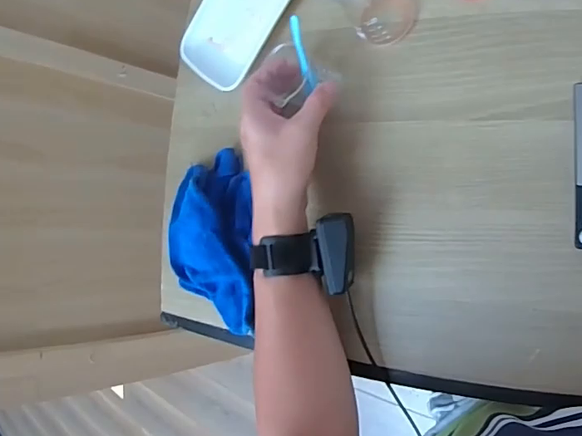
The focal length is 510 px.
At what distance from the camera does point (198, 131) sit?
632 millimetres

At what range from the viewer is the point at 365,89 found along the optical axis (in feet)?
1.619

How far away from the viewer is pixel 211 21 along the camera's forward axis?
0.620 m

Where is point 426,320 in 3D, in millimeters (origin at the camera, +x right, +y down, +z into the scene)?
(119, 94, 445)

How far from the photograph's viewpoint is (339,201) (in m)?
0.510

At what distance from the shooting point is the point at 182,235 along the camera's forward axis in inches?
22.58

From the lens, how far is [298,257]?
45.1cm

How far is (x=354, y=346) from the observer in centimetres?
47.6

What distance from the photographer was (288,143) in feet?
1.467

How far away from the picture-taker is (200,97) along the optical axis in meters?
0.622
